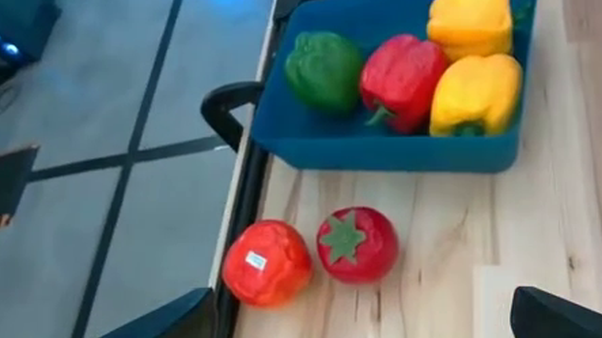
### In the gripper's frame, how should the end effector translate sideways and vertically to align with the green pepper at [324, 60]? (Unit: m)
0.011 meters to the left, 0.068 meters up

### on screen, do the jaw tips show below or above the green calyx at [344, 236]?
below

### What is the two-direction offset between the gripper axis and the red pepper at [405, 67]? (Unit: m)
0.061 meters to the right, 0.062 meters up

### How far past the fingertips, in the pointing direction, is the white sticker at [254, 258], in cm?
25.6 centimeters

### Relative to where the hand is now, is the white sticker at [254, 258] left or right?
left

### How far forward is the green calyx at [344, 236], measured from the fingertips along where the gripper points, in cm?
23.5 centimeters

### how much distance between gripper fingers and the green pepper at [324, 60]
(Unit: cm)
37.0 centimeters

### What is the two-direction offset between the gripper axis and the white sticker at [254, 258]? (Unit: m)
0.071 meters to the left, 0.096 meters down

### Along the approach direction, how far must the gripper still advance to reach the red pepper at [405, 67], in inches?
12.6 inches

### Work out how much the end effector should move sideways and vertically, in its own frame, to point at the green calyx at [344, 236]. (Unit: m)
0.006 meters to the right, 0.068 meters down

